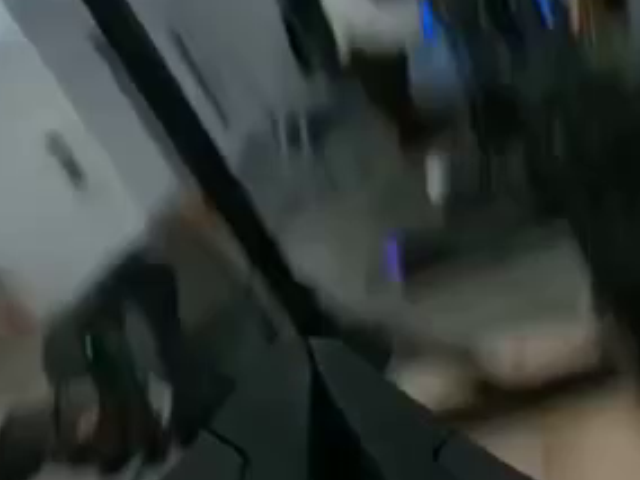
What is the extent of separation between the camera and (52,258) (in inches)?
192.50

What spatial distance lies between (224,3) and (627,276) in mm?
4460

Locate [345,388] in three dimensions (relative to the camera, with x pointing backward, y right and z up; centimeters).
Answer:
(-8.7, 0.3, -1.8)

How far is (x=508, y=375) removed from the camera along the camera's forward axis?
38.52 inches

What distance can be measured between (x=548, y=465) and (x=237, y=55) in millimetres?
4472

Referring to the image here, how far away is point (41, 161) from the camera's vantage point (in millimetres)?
4784

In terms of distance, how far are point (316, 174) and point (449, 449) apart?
14.727 feet

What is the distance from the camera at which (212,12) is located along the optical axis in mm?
4865

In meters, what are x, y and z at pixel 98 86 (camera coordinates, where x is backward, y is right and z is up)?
(-4.823, -1.514, 1.042)

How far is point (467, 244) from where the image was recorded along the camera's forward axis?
4.587ft

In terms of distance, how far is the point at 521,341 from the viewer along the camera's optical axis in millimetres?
1032

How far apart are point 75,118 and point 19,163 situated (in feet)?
1.60

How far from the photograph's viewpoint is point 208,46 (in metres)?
4.90

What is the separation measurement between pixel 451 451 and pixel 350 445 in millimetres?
12

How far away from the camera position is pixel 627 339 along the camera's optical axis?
2.929 ft

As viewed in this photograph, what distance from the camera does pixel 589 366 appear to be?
92.5 cm

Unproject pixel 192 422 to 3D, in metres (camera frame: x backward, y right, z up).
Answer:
(-1.048, -0.187, -0.266)
